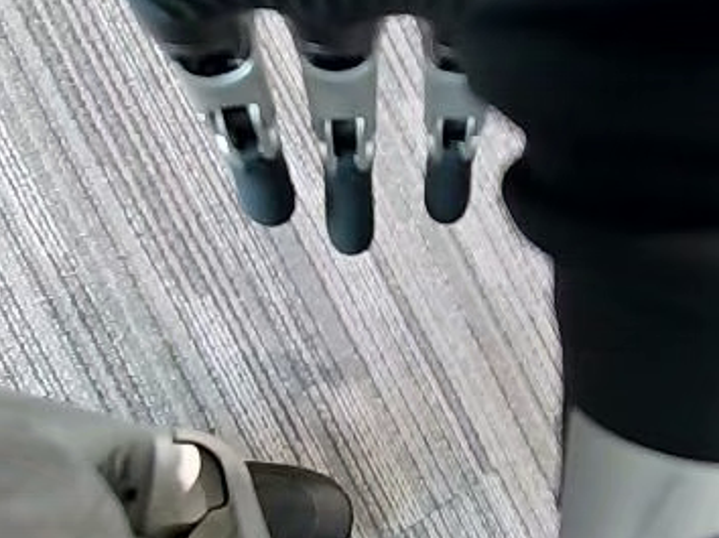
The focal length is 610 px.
Camera-to-spot at pixel 181,340 range? [inches] Number only.
Answer:
16.1
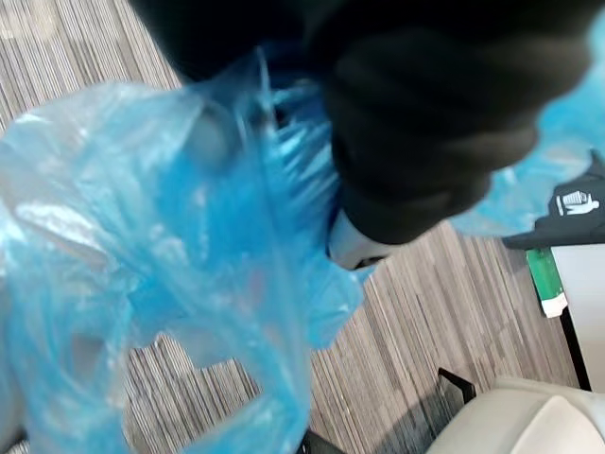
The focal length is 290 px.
Camera-to-spot at pixel 197,80 range? [inches] Number only.
Answer:
2.9
